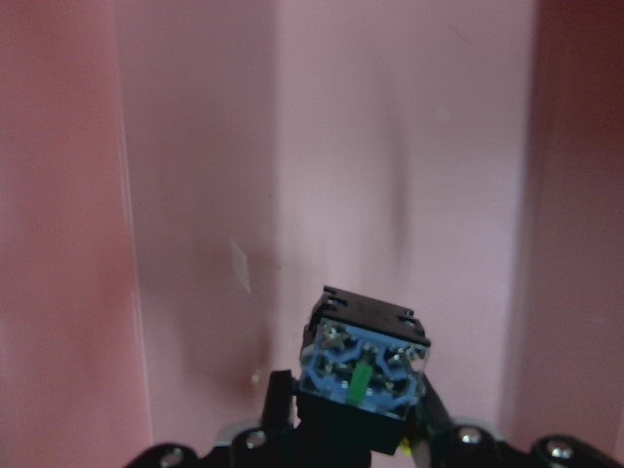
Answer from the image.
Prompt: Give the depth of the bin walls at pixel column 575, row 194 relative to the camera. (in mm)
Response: roughly 183 mm

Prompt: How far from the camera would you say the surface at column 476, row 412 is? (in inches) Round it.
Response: roughly 8 in

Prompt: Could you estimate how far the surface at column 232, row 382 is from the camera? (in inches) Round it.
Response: roughly 8 in

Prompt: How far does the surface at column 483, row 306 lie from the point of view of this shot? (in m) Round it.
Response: roughly 0.19 m

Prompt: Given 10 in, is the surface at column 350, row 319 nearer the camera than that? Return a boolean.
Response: true

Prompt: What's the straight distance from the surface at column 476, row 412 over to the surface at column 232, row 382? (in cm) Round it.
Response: roughly 11 cm

